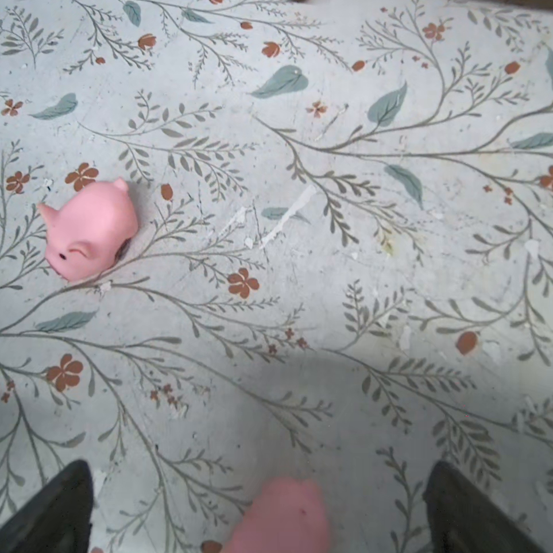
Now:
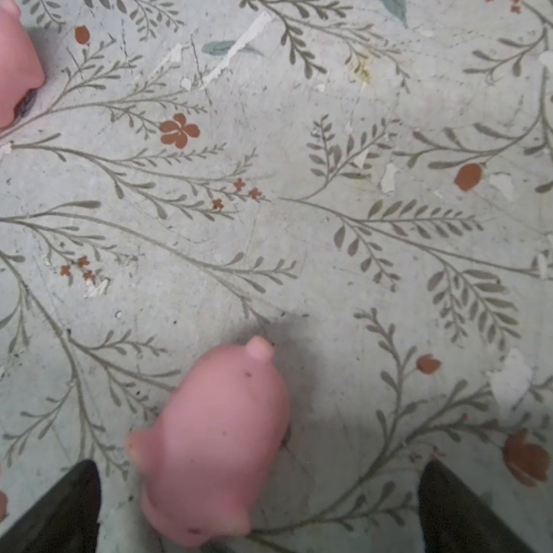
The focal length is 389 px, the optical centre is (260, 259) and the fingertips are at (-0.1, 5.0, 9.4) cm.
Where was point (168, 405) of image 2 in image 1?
[241, 527]
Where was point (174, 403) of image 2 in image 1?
[246, 526]
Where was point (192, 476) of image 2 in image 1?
out of view
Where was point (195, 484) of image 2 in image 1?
out of view
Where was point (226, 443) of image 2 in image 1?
out of view
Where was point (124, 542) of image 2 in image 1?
out of view
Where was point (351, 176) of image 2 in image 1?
[376, 333]
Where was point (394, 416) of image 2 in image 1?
[404, 536]
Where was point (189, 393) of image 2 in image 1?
[258, 521]
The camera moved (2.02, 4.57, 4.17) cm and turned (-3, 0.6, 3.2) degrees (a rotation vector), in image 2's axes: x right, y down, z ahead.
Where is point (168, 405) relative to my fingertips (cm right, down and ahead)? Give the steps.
Match in image 1: (241, 527)
Lens distortion: small, but non-square pixels can throw off triangulation
Depth ≈ 9.8 cm
Right of the camera ≈ -2.3 cm
Down from the camera ≈ 3.4 cm
Offset = (right, down, depth) - fingertips = (-2.3, 3.4, 9.8) - (-0.1, 5.0, 9.4) = (-2.2, -1.6, 0.4) cm
If I closed now, would that point be between the fingertips? maybe
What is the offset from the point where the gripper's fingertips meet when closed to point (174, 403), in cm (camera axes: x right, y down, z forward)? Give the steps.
Match in image 1: (246, 526)
Lens distortion: small, but non-square pixels can throw off triangulation
Depth ≈ 9.6 cm
Right of the camera ≈ -2.1 cm
Down from the camera ≈ 3.3 cm
Offset = (right, down, depth) - fingertips = (-2.1, 3.3, 9.6) - (-0.1, 5.0, 9.4) = (-2.0, -1.7, 0.2) cm
If I closed now, would that point be between the fingertips? maybe
